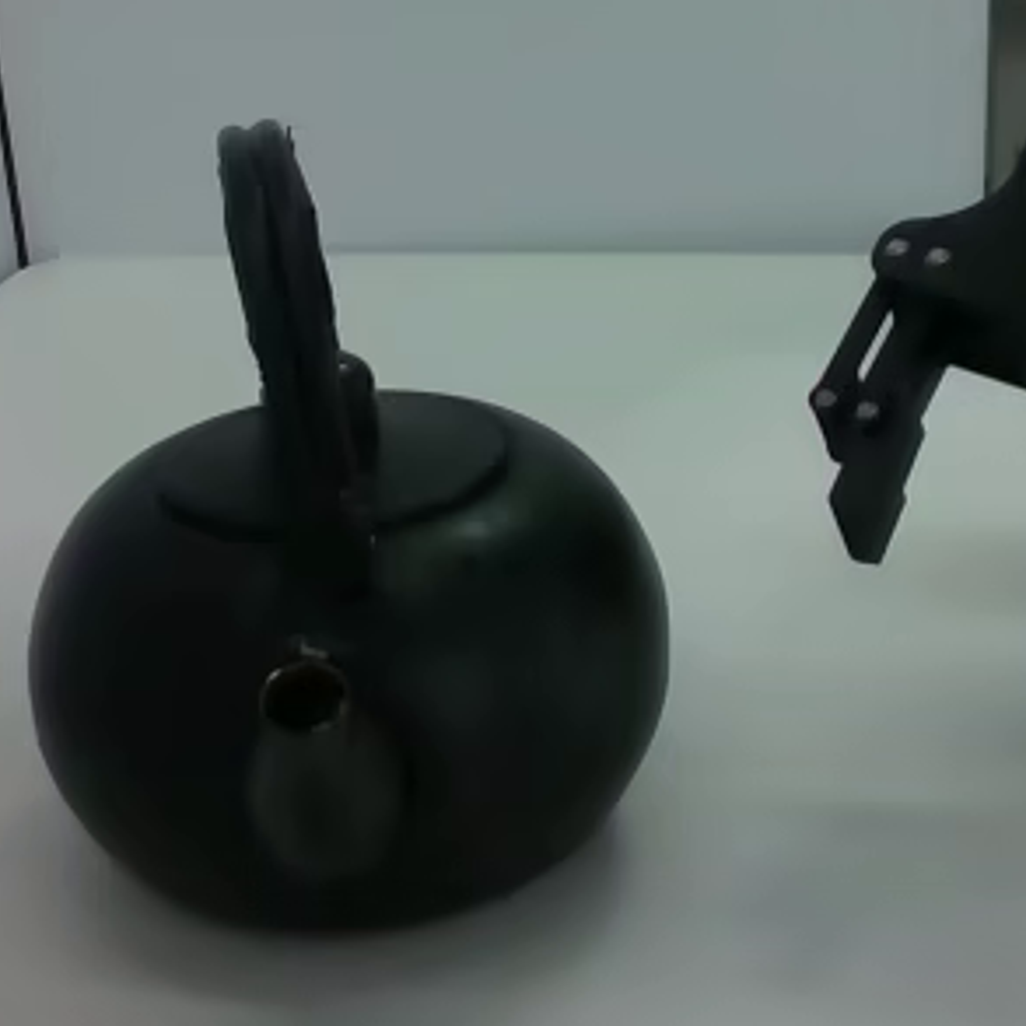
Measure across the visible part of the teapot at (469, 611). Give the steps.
True size ~ 12.1 cm
Endpoints: (121, 472), (664, 689)
Size in the image = sqrt((664 - 121)**2 + (689 - 472)**2) = 585 px
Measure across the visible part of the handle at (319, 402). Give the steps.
True size ~ 9.0 cm
Endpoints: (260, 123), (358, 582)
Size in the image = sqrt((358 - 260)**2 + (582 - 123)**2) = 469 px
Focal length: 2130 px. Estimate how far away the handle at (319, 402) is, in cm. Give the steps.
Depth = focal length * true size / size in the image = 2130 * 9.0 / 469 = 40.9 cm
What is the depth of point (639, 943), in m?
0.419
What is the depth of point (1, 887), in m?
0.454
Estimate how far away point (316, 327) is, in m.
0.402
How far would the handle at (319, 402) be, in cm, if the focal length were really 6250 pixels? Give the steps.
Depth = focal length * true size / size in the image = 6250 * 9.0 / 469 = 119.9 cm
